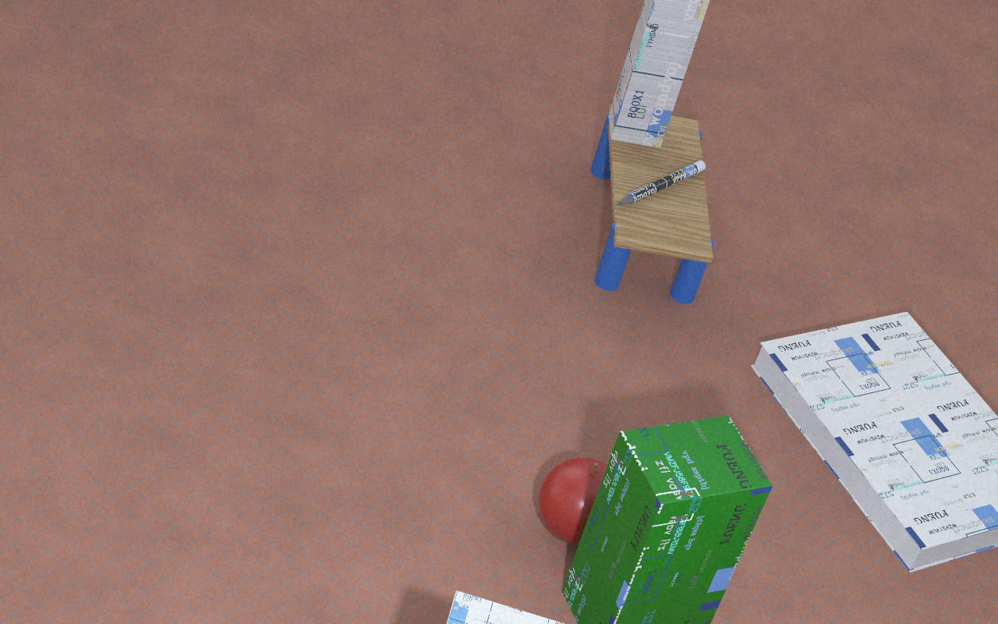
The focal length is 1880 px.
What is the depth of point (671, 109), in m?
1.609
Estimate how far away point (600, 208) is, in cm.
165.8
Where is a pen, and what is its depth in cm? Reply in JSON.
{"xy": [663, 182], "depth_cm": 158.6}
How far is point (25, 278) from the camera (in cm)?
143.8
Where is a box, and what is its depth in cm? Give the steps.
Position in the image: (667, 525)
Edges: (595, 498), (742, 552)
Size in pixels = sqrt((742 - 595)**2 + (552 - 498)**2) = 157 px
Real size ~ 10.4 cm
Distance from the camera = focal length * real size / size in pixels = 1880 * 10.4 / 157 = 124.5 cm
